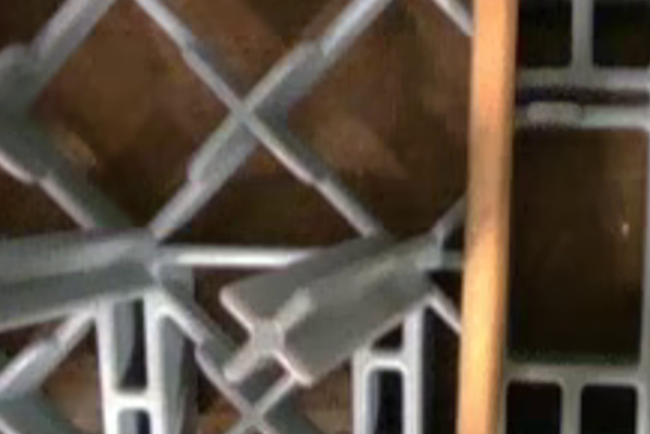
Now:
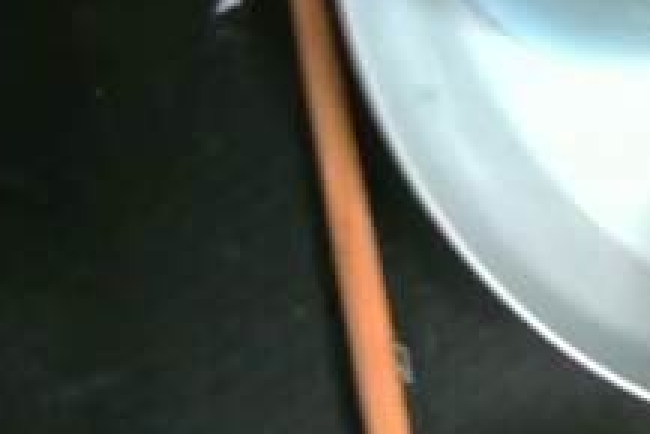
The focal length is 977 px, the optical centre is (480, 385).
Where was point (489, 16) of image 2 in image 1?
out of view
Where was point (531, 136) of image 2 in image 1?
out of view
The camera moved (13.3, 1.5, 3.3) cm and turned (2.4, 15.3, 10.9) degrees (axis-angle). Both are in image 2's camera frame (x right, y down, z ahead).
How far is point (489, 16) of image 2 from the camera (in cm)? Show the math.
In image 1: out of view, so can't triangulate
Depth by eye: about 17.1 cm
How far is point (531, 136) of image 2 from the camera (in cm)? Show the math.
In image 1: out of view, so can't triangulate
Depth by eye: about 17.7 cm
